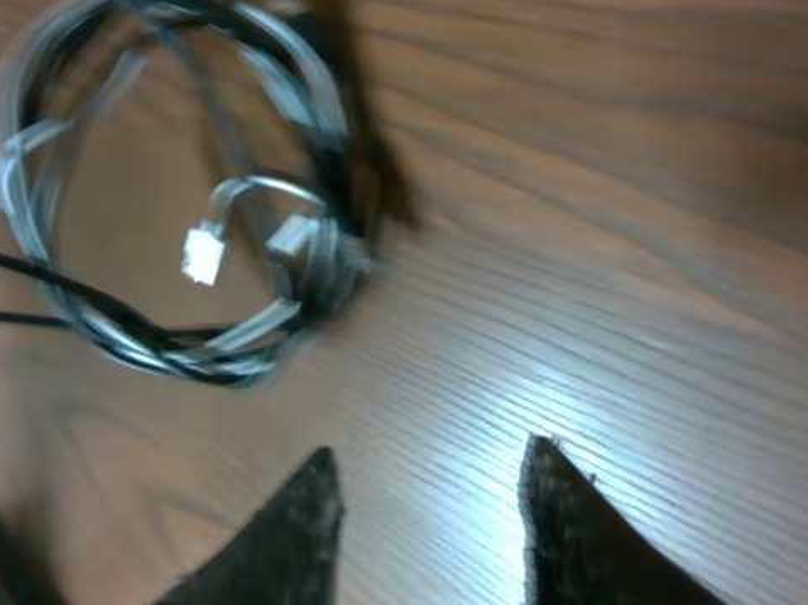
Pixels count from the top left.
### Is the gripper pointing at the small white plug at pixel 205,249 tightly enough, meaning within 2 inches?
No

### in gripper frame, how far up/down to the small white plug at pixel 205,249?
The up/down move of the end effector in its own frame that lines it up with the small white plug at pixel 205,249 is 2.0 centimetres down.

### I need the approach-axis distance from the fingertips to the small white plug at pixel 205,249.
The gripper's remaining advance to be level with the small white plug at pixel 205,249 is 18.7 centimetres.

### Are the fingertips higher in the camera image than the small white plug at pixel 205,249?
No.

